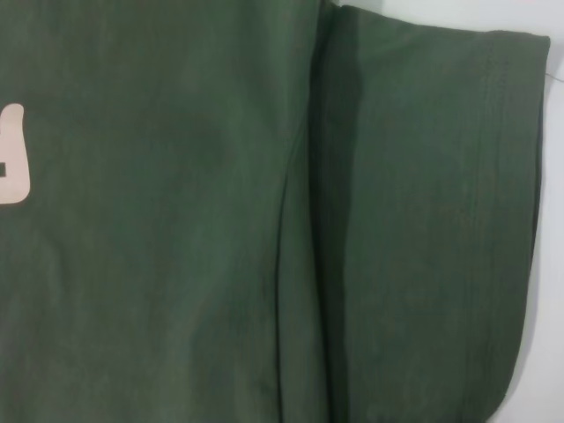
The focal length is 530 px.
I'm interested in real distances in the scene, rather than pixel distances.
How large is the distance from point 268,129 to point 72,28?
11.5 cm

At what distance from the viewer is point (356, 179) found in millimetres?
217

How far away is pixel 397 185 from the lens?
213 millimetres

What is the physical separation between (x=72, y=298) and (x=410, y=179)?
0.153 meters

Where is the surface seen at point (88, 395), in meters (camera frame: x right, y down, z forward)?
(-0.084, 0.077, 0.228)

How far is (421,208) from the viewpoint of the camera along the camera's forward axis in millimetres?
210

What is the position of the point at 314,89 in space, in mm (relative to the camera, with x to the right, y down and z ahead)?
(11, -53, 227)

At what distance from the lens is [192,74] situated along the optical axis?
9.53 inches

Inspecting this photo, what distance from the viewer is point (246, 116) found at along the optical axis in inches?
9.08

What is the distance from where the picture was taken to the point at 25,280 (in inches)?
9.58

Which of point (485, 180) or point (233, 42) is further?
point (233, 42)

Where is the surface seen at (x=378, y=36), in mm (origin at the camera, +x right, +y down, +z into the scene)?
(38, -74, 224)

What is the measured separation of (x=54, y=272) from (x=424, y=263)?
0.160 metres

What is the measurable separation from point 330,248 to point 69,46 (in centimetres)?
16.1

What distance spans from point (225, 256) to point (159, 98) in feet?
0.267

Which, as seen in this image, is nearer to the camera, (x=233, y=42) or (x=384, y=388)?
(x=384, y=388)

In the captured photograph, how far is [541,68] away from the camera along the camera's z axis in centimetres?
20.6

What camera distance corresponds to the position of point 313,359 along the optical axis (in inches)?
8.15

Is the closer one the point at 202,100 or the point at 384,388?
the point at 384,388

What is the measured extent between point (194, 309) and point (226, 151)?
6.9 cm

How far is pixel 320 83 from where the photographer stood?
0.743 feet
